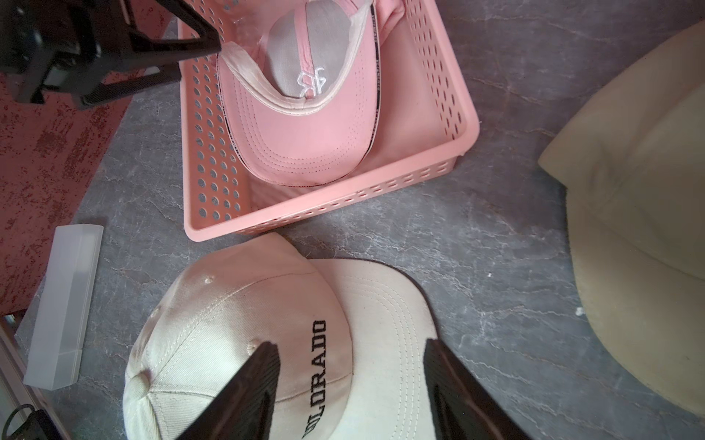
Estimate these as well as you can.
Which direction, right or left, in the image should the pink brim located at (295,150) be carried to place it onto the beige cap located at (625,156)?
right
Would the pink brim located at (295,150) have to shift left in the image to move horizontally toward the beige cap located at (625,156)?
no
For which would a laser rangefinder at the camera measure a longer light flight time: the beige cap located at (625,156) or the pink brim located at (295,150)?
the pink brim
